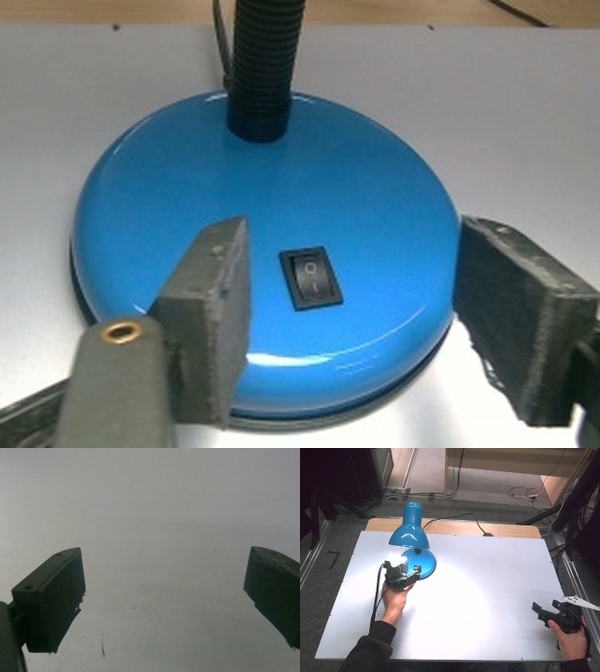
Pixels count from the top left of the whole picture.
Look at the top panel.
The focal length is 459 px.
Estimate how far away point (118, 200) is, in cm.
14.9
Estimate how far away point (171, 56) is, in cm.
24.4
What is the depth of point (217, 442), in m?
0.130
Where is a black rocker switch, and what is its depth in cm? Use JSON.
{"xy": [310, 278], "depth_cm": 13.9}
